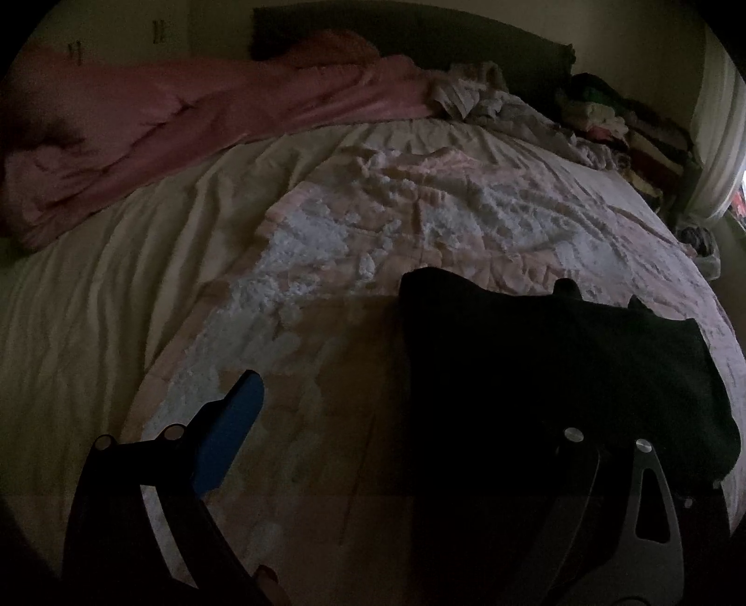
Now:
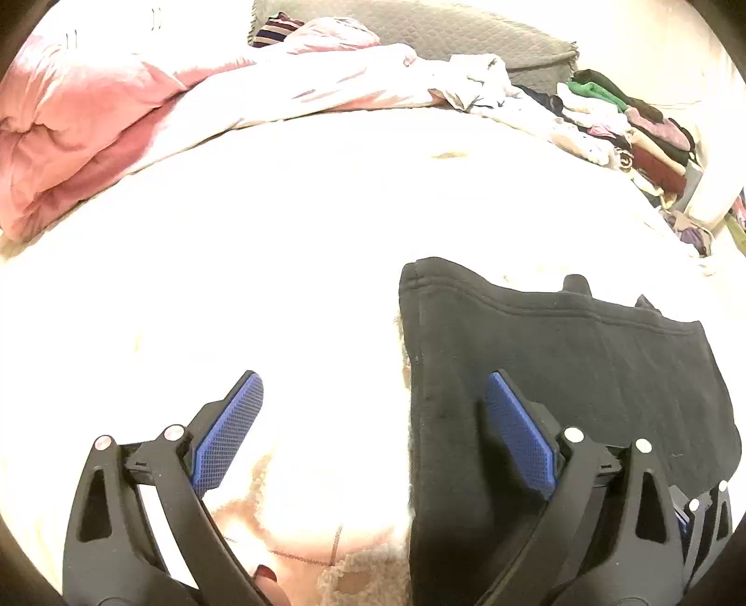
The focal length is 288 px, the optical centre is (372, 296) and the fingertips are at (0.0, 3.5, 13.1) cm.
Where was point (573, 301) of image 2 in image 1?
[561, 304]
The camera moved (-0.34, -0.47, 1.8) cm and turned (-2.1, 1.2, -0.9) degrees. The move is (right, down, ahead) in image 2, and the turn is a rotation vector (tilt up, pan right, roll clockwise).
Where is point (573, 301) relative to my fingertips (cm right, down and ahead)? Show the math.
In image 1: (561, 304)
Lens distortion: too large to triangulate
Estimated depth: about 17.6 cm
Right of the camera: about 14.9 cm
Down from the camera: about 0.3 cm
Offset = (right, down, depth) - fingertips = (14.9, 0.3, 17.6) - (0.0, 3.5, 13.1) = (14.9, -3.2, 4.5) cm
If I closed now, would that point be between the fingertips? no
